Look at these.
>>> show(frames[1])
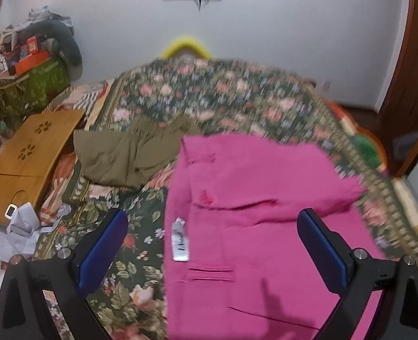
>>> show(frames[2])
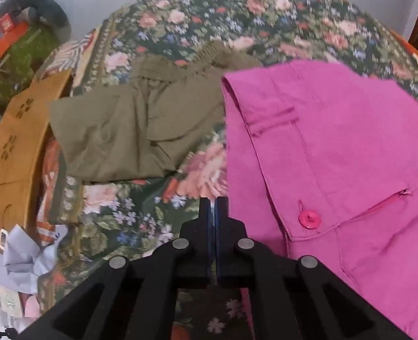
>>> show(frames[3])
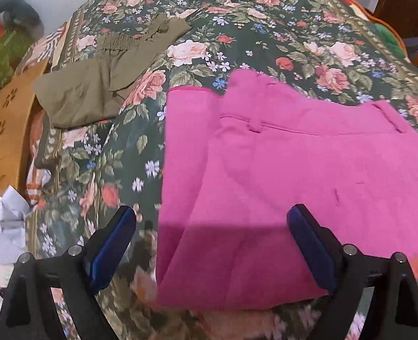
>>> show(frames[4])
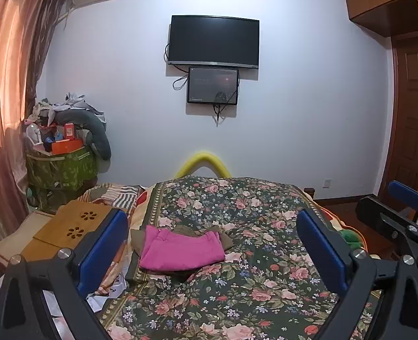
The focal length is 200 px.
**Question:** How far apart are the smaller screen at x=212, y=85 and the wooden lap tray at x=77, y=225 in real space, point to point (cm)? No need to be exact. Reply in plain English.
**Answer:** Somewhere around 133 centimeters.

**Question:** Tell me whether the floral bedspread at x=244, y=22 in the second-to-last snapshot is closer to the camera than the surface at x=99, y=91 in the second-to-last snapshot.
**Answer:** yes

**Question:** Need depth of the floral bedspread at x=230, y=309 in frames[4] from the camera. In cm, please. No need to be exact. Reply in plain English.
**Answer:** 35 centimeters.

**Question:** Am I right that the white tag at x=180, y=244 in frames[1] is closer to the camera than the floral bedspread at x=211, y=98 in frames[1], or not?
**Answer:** yes

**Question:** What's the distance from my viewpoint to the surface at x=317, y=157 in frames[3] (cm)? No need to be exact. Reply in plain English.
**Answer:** 13 centimeters or so.

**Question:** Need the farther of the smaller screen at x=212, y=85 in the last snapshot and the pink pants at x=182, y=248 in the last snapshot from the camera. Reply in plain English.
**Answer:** My answer is the smaller screen.

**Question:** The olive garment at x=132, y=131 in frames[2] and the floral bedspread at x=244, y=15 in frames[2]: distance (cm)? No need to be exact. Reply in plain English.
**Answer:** Around 37 centimeters, point to point.

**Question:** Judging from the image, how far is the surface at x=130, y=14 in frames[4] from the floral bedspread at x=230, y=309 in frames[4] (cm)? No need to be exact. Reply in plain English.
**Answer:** roughly 208 centimeters

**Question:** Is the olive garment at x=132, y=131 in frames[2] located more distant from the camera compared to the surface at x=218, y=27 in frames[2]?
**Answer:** no

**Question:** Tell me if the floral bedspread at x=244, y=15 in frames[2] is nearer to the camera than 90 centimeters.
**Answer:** yes

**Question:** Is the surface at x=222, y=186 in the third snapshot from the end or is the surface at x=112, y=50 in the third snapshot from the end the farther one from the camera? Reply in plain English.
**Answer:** It's the surface at x=112, y=50 in the third snapshot from the end.

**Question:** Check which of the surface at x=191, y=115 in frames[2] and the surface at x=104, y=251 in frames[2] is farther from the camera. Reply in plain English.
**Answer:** the surface at x=191, y=115 in frames[2]

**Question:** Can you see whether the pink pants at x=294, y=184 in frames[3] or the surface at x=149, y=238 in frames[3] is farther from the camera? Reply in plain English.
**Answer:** My answer is the surface at x=149, y=238 in frames[3].

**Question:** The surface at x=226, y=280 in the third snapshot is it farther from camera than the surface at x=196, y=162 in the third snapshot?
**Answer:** no

